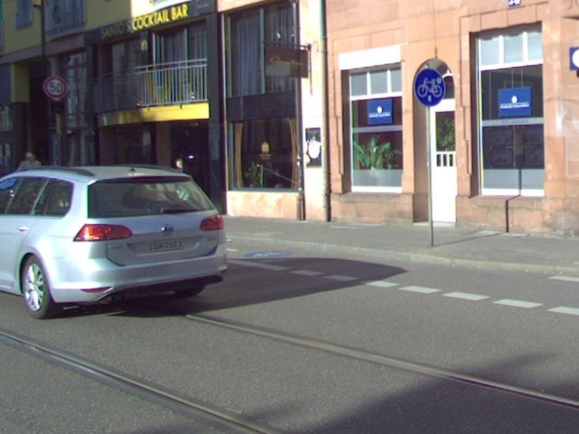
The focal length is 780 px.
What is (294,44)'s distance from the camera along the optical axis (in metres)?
17.3

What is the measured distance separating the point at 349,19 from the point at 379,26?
905 millimetres

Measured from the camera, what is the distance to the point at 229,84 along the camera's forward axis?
19.8m

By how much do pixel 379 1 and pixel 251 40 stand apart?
15.7ft

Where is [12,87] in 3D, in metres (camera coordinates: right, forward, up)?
(-9.88, 30.81, 4.69)

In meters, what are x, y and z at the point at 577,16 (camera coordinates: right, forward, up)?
(4.53, 11.59, 3.09)

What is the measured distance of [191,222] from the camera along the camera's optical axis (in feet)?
22.5

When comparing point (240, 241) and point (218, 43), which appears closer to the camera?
point (240, 241)

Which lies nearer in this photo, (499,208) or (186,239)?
(186,239)

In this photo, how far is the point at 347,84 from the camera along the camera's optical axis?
1637 cm

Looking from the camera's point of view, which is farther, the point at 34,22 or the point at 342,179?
the point at 34,22

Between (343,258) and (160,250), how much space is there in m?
5.49

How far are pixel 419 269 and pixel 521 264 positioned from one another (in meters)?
1.38

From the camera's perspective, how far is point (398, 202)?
49.2 ft

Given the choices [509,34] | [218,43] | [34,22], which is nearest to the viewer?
[509,34]

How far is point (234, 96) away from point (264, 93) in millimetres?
1508

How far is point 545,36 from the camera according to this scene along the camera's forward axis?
12033mm

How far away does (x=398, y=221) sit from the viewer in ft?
49.2

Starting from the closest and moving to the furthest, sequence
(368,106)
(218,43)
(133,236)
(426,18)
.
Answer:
(133,236), (426,18), (368,106), (218,43)

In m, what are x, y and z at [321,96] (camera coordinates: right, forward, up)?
(0.67, 16.61, 2.50)

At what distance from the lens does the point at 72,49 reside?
2634cm

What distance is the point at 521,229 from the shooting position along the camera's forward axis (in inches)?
498

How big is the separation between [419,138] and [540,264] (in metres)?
5.37
